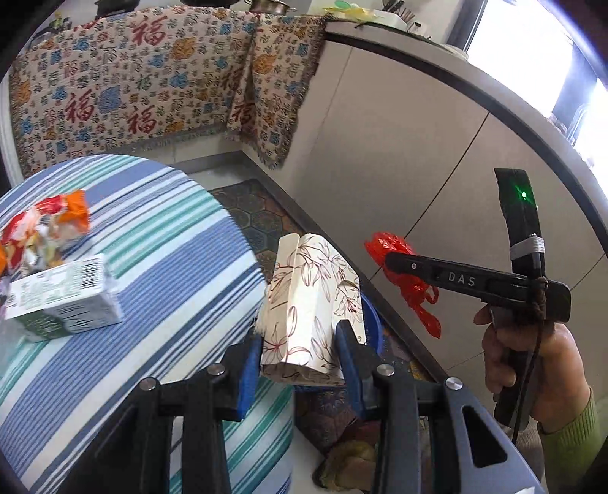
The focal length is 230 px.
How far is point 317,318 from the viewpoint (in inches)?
4.24

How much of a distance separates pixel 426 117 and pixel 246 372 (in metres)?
0.596

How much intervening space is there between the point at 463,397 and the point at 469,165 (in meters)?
0.530

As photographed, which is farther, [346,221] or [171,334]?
[346,221]

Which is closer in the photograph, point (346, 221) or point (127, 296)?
point (127, 296)

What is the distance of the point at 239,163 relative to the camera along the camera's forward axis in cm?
115.1

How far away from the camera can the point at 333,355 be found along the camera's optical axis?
107mm

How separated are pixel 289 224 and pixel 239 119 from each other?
0.509 meters

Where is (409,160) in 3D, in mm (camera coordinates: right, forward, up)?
(276, 498, 250)

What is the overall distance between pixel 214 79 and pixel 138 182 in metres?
0.737

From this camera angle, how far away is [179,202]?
25.7 cm

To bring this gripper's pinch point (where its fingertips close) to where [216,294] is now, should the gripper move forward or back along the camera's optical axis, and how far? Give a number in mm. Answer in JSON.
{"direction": "forward", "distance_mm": 67}

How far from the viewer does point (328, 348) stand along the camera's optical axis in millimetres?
106

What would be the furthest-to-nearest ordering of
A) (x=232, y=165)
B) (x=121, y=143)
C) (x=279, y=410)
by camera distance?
1. (x=232, y=165)
2. (x=121, y=143)
3. (x=279, y=410)

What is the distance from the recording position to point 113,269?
0.176 metres

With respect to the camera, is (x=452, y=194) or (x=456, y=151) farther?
(x=452, y=194)

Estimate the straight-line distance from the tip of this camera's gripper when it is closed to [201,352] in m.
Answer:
0.089

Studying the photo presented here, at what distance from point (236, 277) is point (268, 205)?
0.852 m

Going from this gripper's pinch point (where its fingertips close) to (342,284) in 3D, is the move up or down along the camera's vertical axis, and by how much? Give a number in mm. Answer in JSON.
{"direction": "up", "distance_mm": 20}

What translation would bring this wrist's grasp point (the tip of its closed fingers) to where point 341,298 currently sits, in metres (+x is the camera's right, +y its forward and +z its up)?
(0.026, 0.007, 0.012)

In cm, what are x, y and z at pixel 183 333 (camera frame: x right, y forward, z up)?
(-9.3, 16.6, -5.8)

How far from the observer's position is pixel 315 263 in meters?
0.130

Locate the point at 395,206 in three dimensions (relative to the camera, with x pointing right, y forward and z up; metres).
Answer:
(0.261, 0.583, 0.146)

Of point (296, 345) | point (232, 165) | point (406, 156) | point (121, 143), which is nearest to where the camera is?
point (296, 345)

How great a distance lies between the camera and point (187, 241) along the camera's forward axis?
22.4cm

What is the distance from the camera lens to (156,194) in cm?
25.5

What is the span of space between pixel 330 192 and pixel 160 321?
2.232 feet
